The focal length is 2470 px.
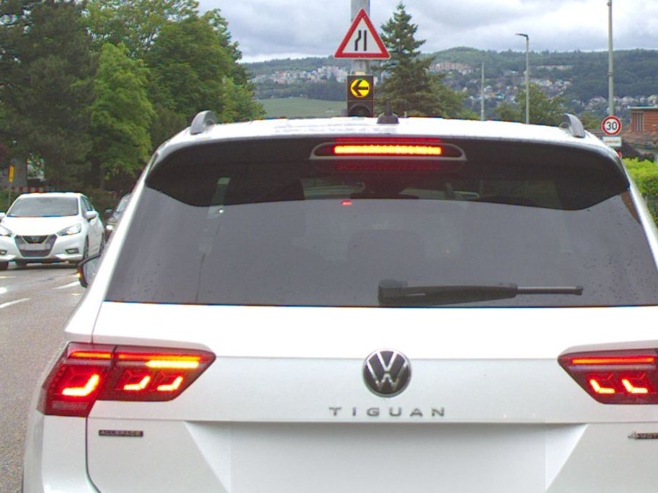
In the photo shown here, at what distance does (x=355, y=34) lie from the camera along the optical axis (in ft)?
116

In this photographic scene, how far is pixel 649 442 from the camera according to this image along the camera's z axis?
5.64m

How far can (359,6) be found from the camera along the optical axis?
35.6 meters

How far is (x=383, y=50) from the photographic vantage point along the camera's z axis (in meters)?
35.6

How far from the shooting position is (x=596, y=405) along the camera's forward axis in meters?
5.60

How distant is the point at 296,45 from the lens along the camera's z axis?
35.6m

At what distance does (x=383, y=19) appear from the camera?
117 feet

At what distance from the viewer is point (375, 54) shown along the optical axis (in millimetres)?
35610
